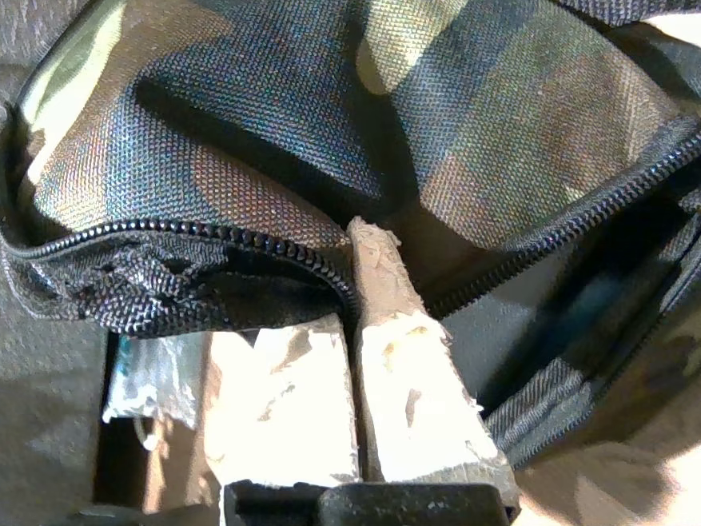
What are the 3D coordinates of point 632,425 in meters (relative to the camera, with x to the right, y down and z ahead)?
(0.157, 0.092, 0.306)

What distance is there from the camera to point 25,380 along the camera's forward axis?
2.249 ft

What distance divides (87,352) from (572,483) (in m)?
0.661

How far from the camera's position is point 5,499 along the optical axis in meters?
0.734

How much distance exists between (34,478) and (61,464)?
0.139 feet

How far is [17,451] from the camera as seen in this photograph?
71.6 centimetres

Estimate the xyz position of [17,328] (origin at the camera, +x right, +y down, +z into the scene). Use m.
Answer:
(-0.454, 0.090, 0.651)

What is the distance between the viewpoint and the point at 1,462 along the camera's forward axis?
0.708 m

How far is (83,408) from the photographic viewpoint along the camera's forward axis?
758 mm

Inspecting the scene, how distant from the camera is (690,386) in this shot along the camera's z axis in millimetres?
288

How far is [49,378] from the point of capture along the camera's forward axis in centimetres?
70.6

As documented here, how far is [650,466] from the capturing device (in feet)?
0.992

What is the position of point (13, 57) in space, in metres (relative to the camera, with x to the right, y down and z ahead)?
(-0.359, -0.220, 0.511)

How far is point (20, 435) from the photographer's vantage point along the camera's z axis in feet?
2.328
